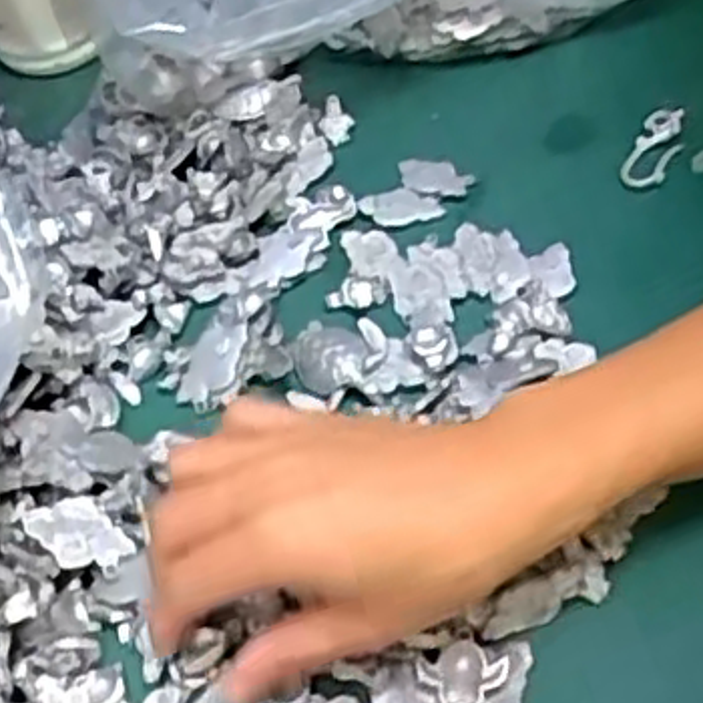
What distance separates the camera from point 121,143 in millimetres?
561

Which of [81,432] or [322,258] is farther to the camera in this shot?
[322,258]

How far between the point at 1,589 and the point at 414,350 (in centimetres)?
17.5

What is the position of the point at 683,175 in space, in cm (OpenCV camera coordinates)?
(15.2, -8.0, 52.4)

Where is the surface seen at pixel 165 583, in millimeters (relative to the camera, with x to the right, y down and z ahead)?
(-58, 72, 382)

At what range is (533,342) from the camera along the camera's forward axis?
1.542ft

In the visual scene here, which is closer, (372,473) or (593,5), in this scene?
(372,473)

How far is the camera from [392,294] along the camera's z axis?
0.504 metres

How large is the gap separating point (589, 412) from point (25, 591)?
198 millimetres

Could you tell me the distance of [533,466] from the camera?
1.189 ft

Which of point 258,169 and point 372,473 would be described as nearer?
point 372,473

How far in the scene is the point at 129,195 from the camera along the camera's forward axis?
54.1cm

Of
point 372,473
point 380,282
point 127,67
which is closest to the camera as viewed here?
point 372,473

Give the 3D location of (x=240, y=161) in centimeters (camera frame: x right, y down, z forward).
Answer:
(-5.3, -9.0, 55.1)

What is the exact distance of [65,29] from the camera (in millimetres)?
620

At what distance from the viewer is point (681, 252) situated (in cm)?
50.6

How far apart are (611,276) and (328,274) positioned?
0.123 m

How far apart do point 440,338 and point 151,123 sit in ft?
0.661

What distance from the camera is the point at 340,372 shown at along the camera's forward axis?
470 millimetres

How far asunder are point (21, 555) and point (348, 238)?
0.197 metres

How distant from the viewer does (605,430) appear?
1.201 feet

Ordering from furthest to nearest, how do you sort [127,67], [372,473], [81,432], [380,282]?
[127,67], [380,282], [81,432], [372,473]

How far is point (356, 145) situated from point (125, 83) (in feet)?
0.400
